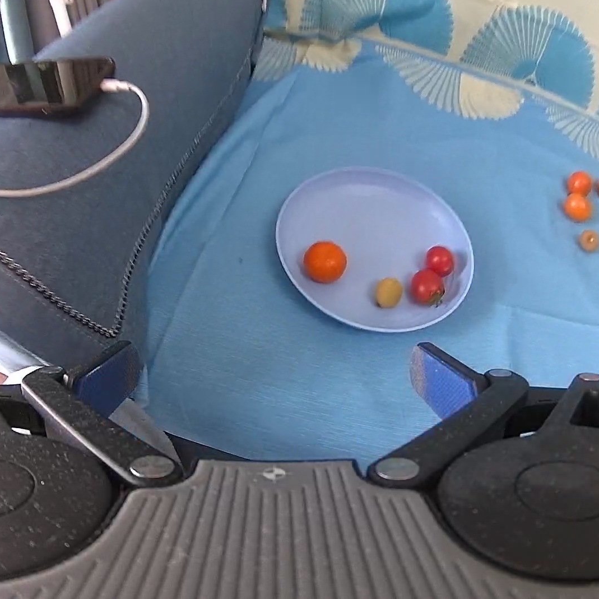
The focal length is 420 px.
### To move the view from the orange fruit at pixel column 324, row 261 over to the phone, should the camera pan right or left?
left

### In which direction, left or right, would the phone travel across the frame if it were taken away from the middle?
left

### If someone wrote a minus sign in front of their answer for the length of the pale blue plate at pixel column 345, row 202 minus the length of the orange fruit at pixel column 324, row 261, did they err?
yes

